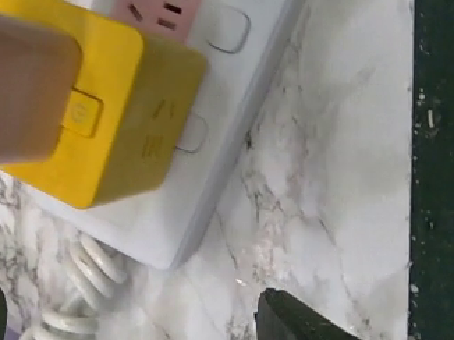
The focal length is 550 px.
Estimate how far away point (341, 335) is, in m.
0.107
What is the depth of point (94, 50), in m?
0.164
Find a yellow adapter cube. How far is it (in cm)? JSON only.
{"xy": [139, 78], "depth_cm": 16.5}
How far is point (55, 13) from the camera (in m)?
0.167
